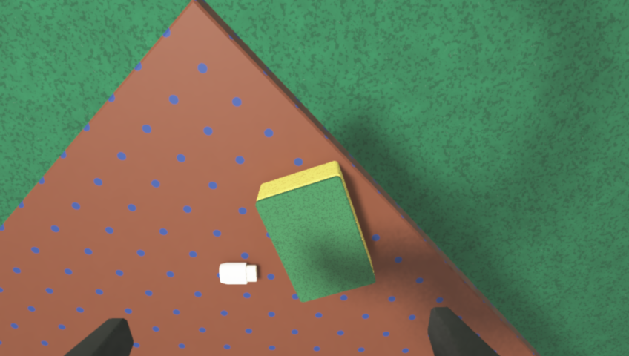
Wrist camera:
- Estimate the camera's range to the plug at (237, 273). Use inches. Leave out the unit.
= 13.8
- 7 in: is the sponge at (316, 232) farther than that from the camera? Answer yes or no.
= Yes.
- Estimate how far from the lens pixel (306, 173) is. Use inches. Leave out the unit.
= 12.1
